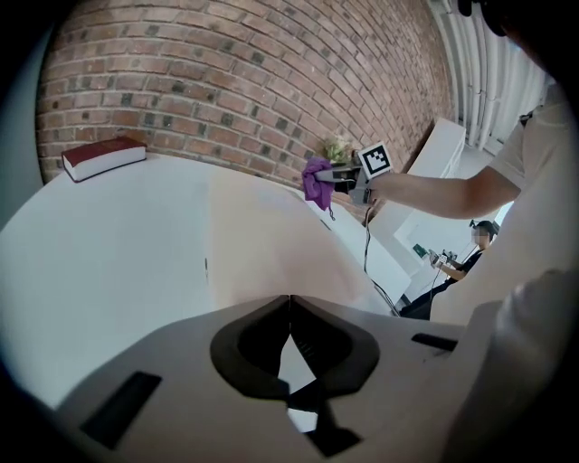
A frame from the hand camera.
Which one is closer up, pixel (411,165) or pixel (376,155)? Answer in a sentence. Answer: In the depth comparison of pixel (411,165) and pixel (376,155), the closer one is pixel (376,155).
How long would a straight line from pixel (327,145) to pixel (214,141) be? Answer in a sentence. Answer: The 3D distance between pixel (327,145) and pixel (214,141) comes to 48.4 cm.
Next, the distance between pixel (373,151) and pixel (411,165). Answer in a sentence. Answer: Measured in 3D, the distance from pixel (373,151) to pixel (411,165) is 137.4 cm.
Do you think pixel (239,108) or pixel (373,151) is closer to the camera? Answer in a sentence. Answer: Looking at pixel (239,108) and pixel (373,151), the camera sits closer to pixel (373,151).
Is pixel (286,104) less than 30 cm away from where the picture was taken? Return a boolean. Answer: False
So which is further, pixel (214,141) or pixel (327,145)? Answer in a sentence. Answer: In terms of distance to the camera, between pixel (214,141) and pixel (327,145) the larger belongs to pixel (327,145).
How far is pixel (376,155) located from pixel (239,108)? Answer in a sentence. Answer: As the crow flies, pixel (376,155) to pixel (239,108) is 45.9 cm.
